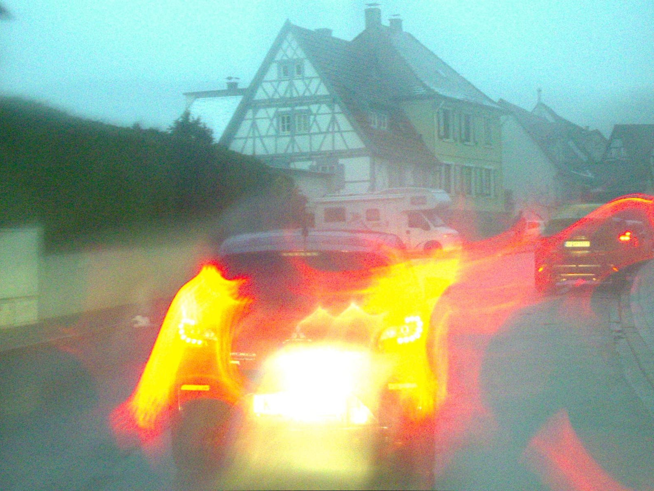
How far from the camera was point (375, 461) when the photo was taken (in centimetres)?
773

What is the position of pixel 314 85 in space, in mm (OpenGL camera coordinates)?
(-598, 7380, -64984)

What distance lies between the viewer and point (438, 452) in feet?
25.3

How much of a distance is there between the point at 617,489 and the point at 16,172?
523 inches

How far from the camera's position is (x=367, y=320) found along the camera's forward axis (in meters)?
7.82

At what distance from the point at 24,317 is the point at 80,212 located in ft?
9.65

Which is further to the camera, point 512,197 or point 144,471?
point 512,197

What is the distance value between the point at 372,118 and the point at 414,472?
188 feet

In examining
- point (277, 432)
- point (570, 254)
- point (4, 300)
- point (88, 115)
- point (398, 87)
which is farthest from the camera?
point (398, 87)

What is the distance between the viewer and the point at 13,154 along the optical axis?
19671 millimetres

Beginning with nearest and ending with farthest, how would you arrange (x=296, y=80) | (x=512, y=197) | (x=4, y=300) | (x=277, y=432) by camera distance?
(x=277, y=432)
(x=4, y=300)
(x=296, y=80)
(x=512, y=197)

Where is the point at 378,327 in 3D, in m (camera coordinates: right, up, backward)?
(0.28, -0.45, -7.80)

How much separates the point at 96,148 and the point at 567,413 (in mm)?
13030

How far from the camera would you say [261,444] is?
7.68 m

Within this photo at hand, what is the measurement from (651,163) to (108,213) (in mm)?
34028

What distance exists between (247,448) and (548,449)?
8.87 ft

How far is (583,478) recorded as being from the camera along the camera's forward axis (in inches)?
331

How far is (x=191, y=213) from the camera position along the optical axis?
1081 inches

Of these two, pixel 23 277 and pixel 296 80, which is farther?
pixel 296 80

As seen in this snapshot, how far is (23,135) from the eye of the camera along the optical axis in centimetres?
1980

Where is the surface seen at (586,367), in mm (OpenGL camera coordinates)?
(2738, -1280, -14800)

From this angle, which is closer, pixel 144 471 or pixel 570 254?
pixel 144 471

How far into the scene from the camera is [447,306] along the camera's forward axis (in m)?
7.82
